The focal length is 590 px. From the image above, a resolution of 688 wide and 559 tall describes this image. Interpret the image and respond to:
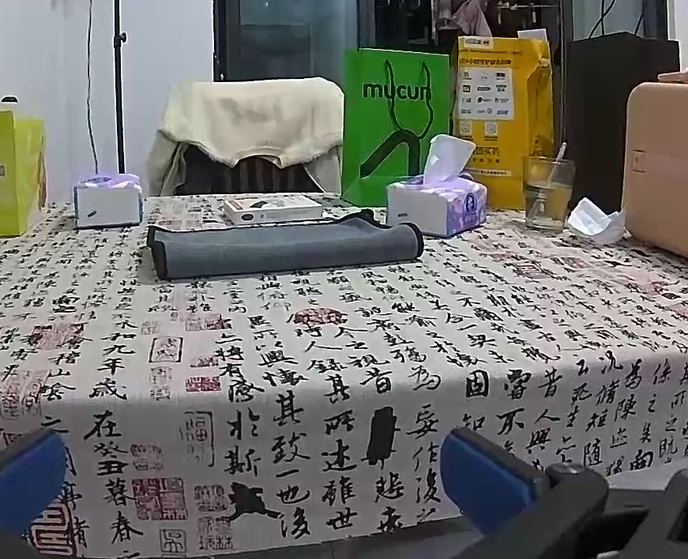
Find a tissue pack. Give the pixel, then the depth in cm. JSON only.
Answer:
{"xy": [437, 205], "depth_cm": 77.3}

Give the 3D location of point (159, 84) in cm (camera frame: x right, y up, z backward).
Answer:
(-68.4, 74.9, -208.6)

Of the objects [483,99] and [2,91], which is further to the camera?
[2,91]

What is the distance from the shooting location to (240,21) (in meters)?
2.304

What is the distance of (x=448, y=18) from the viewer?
3.352 meters

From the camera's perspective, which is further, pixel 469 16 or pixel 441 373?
pixel 469 16

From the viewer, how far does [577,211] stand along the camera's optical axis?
799 millimetres

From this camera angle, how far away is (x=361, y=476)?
38.5cm

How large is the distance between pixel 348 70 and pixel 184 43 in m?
1.386

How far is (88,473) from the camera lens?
34.6 centimetres

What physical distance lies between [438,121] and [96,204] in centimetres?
58.2

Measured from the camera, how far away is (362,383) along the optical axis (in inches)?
14.72

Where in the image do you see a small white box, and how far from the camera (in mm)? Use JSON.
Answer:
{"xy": [272, 209], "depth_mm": 847}

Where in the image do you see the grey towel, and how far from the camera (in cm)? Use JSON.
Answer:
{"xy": [286, 250], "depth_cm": 60.5}

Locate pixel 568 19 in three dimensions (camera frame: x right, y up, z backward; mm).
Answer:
(1147, 1266, -2571)

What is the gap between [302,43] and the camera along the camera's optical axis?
2.406 metres

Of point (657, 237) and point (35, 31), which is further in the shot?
point (35, 31)

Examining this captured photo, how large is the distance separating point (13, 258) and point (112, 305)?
242 mm

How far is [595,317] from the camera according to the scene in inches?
19.85

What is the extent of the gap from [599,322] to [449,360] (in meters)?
0.178
